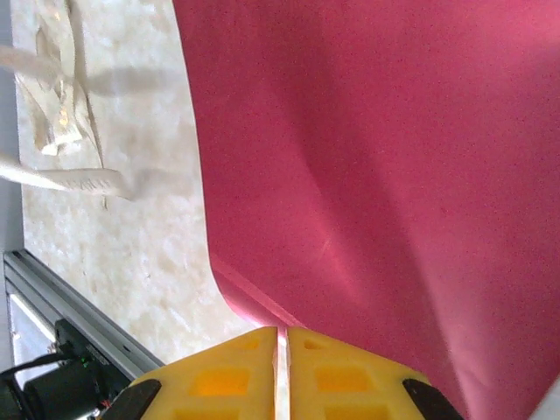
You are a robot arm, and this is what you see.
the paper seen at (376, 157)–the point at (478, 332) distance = 90 mm
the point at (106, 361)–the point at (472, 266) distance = 384 mm
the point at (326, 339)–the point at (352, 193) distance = 105 mm
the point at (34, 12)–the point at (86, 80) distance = 136 mm
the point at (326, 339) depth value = 81 mm
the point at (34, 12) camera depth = 380 mm
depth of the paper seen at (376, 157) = 167 mm
